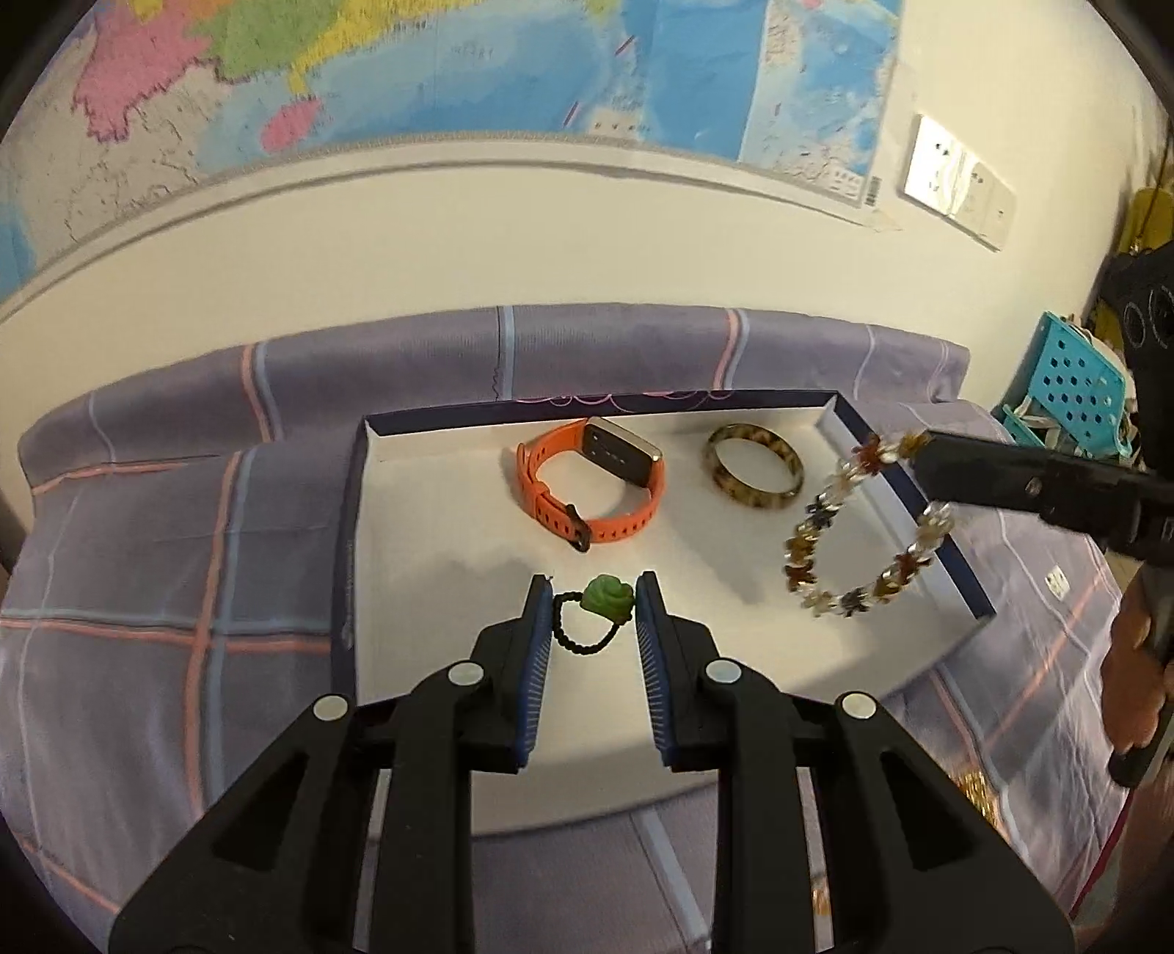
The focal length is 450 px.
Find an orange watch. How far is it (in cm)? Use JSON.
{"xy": [596, 439], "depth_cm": 22.7}
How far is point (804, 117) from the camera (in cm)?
21.5
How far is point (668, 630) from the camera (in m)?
0.09
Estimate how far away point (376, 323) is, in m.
0.24
